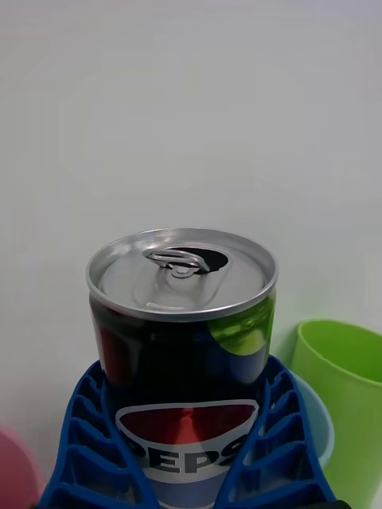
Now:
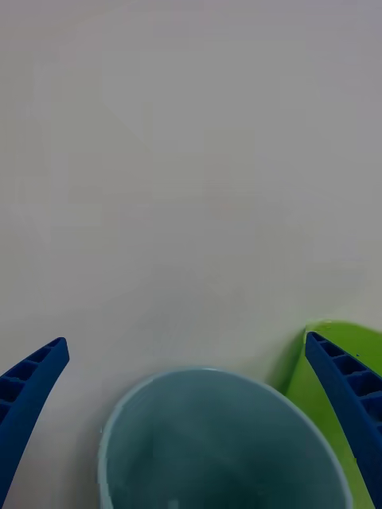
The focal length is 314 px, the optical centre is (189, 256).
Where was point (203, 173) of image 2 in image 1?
[213, 200]
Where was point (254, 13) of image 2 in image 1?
[245, 91]
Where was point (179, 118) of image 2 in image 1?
[196, 162]
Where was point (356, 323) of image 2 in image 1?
[342, 323]
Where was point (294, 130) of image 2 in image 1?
[278, 168]
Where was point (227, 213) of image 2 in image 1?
[231, 229]
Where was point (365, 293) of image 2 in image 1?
[348, 297]
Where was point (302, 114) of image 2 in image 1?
[283, 156]
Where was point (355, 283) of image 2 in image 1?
[338, 288]
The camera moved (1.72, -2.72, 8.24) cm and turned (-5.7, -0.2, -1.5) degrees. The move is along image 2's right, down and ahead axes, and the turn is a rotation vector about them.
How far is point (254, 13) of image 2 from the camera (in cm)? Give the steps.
In image 1: (245, 91)
Lens distortion: small
With the camera's turn undone = (245, 91) rotated by (5.7, 0.2, 1.5) degrees = (255, 50)
Parallax in y = 50 - 13 = 37 px
Pixels from centre = 50 - 256 = -206 px
Depth = (focal length * move down - pixels from centre * move ahead) / parallax = (314 * (-2.72) - (-206) * 8.24) / 37 = (-854.08 - (-1697.44)) / 37 = 843.36 / 37 = 22.8 cm
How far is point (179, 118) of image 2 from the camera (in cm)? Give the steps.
In image 1: (196, 162)
Lens distortion: small
With the camera's turn undone = (196, 162) rotated by (5.7, 0.2, 1.5) degrees = (200, 127)
Parallax in x = 200 - 179 = 21 px
Pixels from centre = 200 - 189 = 11 px
Depth = (focal length * move right - pixels from centre * move ahead) / parallax = (314 * 1.72 - 11 * 8.24) / 21 = (540.08 - 90.64) / 21 = 449.44 / 21 = 21.4 cm
